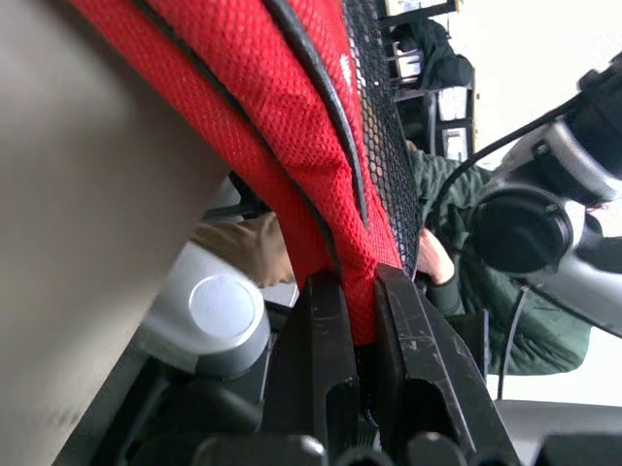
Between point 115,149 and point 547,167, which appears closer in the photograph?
point 115,149

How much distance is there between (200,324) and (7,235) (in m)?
0.269

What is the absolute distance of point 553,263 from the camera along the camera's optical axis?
240mm

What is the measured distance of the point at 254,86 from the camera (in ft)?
0.204

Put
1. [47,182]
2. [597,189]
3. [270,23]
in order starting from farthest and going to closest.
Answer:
[597,189], [47,182], [270,23]

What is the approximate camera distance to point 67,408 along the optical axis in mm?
91

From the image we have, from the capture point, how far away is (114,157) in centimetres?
9.4

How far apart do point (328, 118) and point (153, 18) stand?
0.035m

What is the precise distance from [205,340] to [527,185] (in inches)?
10.69

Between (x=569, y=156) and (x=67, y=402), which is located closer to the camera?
(x=67, y=402)

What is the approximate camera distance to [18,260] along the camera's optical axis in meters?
0.079

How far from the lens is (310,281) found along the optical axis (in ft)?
0.262

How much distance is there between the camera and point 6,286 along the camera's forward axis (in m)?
0.077

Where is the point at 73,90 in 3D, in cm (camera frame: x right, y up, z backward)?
(-5.4, 3.3, -8.5)

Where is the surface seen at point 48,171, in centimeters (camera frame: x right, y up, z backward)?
(-5.7, 1.4, -8.3)

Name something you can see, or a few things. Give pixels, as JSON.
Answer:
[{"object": "green jacket", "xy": [466, 263]}]

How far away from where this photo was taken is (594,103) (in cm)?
20.6
